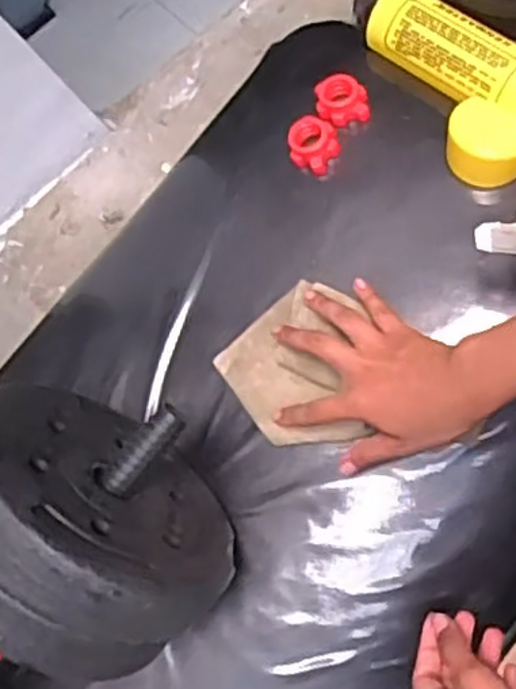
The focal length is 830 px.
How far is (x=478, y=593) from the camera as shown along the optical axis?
59.3 centimetres

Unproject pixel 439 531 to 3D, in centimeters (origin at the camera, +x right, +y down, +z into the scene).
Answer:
(13.1, 13.2, 58.9)

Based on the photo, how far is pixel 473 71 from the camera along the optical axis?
2.070 ft

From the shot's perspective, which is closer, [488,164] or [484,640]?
[484,640]

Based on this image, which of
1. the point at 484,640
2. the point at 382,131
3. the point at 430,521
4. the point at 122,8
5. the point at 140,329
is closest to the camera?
the point at 484,640

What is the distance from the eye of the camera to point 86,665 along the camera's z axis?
505 millimetres

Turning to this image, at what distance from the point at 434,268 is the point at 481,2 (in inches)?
9.04

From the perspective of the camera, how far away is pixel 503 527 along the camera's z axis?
585 millimetres

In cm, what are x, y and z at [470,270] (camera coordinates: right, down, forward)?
(16.3, -5.7, 61.3)

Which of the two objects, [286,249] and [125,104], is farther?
[125,104]

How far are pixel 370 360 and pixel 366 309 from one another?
48 mm

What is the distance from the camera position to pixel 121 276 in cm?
77.4

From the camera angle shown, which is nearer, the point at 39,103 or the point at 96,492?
the point at 96,492

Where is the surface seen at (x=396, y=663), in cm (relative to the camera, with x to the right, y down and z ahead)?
(9.9, 22.1, 59.3)

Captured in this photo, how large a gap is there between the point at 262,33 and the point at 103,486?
1107 mm

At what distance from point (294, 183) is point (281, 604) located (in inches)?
12.77

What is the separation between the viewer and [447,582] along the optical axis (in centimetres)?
59.2

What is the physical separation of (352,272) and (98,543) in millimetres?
263

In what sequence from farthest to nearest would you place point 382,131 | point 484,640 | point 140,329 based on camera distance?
point 140,329
point 382,131
point 484,640

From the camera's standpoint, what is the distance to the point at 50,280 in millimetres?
1392

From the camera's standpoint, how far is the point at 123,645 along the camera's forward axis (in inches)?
20.01

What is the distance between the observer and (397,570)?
1.945ft

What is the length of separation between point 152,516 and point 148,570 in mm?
61
